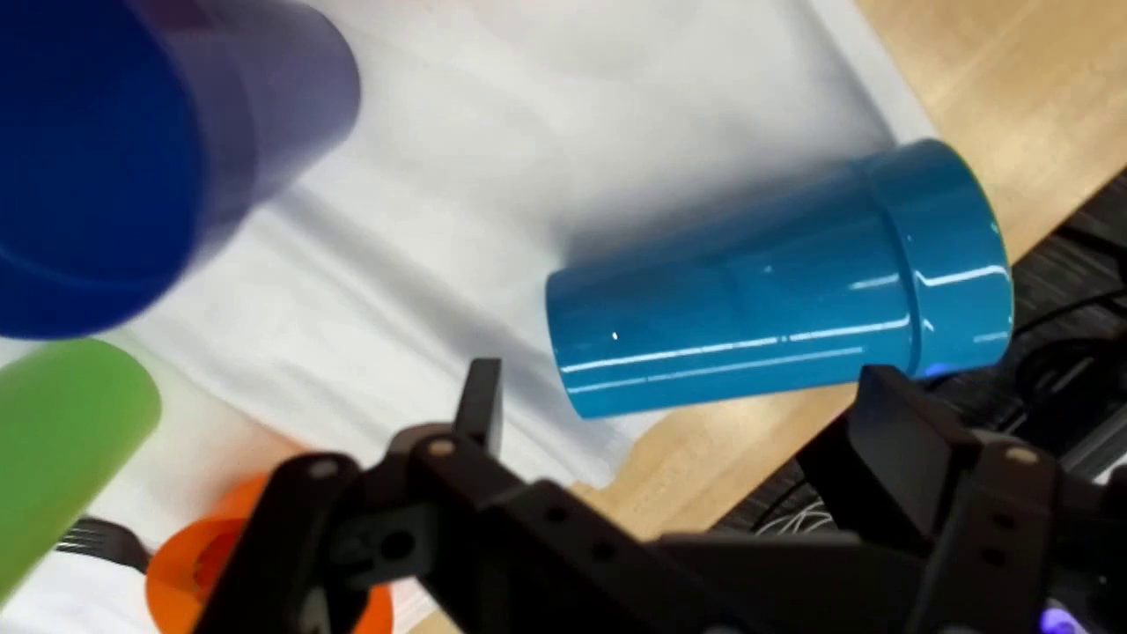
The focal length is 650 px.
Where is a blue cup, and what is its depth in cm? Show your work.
Pixel: (847, 278)
Endpoints: (553, 345), (1002, 242)
Size in pixels = sqrt((1002 - 553)**2 + (345 - 242)**2) = 461 px
Real size ~ 15.2 cm
Distance from the camera = focal length * real size / size in pixels = 650 * 15.2 / 461 = 21.4 cm
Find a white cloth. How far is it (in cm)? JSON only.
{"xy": [573, 120], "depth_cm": 27.3}
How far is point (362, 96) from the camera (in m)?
0.269
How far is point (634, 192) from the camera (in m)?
0.285
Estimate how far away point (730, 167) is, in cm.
28.0
